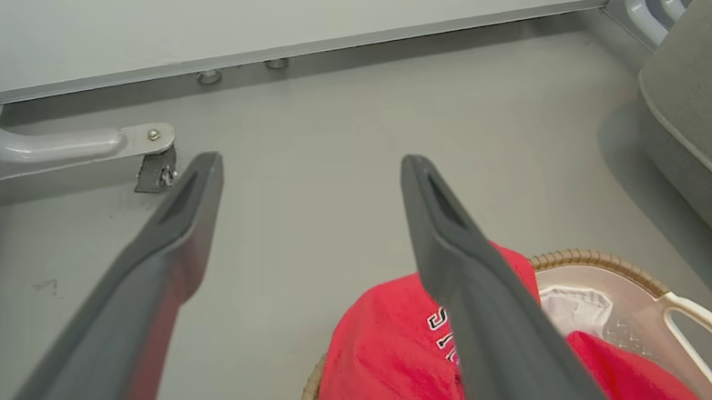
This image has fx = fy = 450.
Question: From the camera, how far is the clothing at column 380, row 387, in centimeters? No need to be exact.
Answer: 26 centimeters

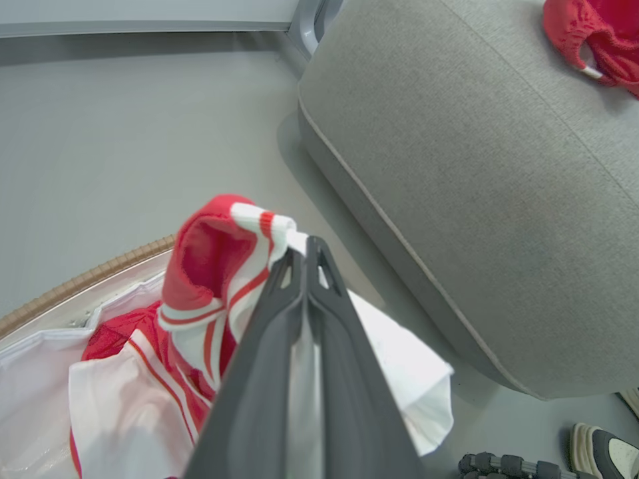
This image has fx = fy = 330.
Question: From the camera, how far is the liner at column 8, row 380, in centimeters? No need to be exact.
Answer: 20 centimeters

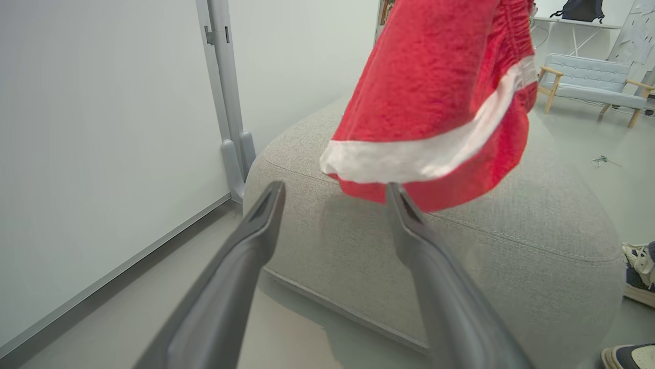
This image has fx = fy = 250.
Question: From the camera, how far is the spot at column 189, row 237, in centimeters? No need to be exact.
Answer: 67 centimeters

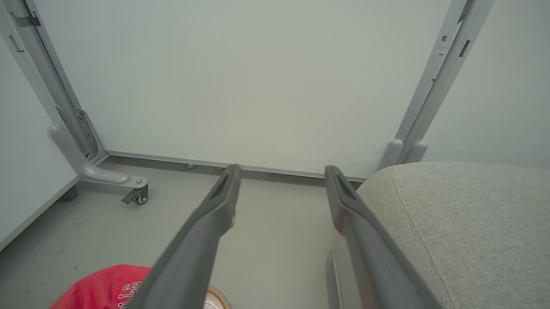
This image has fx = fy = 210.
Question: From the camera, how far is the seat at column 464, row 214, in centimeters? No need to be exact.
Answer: 24 centimeters

